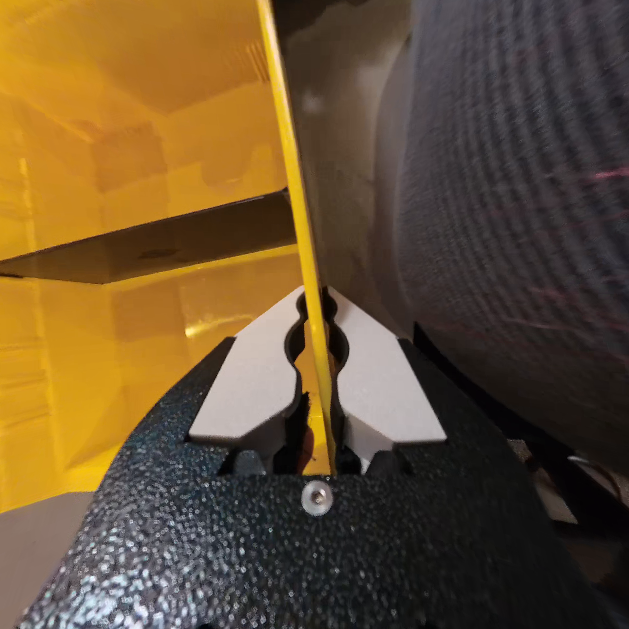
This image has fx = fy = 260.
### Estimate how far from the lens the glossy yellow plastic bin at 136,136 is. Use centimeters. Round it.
22 centimeters

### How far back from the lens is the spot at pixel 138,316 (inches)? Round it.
9 inches

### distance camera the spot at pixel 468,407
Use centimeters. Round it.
7 centimeters

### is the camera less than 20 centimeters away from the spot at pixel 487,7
yep

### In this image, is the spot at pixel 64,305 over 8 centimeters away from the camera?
yep

